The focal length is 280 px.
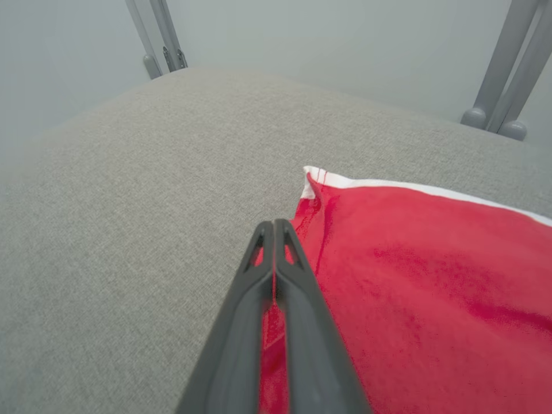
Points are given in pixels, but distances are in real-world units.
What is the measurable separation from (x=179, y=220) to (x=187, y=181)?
0.160 ft

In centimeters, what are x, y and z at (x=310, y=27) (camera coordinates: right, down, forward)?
(8.2, -42.8, 67.3)

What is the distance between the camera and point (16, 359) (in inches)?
7.35

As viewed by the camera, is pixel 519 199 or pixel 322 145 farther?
pixel 322 145

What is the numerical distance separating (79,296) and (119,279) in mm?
34

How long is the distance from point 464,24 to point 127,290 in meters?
0.64

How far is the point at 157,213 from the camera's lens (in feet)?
0.81

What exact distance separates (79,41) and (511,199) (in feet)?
3.66

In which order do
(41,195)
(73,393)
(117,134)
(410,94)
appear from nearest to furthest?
(73,393) → (41,195) → (117,134) → (410,94)

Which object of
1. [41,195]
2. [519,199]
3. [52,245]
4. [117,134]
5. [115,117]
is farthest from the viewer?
[115,117]

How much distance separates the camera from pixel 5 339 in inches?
7.80

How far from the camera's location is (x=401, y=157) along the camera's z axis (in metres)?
0.26

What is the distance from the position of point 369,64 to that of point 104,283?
662mm

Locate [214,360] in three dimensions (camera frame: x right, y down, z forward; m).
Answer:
(-0.012, 0.031, 0.057)

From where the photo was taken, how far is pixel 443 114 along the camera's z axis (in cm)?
59.6

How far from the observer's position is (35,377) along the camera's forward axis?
0.18 meters

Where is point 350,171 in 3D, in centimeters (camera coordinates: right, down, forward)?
(6.6, -3.2, 25.4)

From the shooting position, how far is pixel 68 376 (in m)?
0.17

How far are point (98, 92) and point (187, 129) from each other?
82.5 centimetres

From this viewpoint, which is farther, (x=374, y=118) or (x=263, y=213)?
(x=374, y=118)

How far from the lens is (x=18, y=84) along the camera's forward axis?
2.467ft

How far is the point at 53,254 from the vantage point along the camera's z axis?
239mm

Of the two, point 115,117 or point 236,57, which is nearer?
point 115,117
